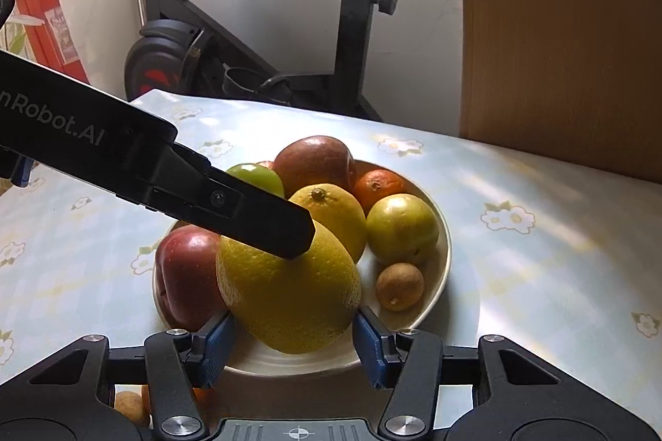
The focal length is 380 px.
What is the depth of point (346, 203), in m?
0.21
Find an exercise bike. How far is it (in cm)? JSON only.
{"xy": [182, 53], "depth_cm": 91.1}
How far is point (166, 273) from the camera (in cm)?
20.0
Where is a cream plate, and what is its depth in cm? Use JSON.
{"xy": [250, 359], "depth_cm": 20.5}
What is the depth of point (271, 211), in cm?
11.7
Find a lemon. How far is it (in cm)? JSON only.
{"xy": [299, 304], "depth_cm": 12.0}
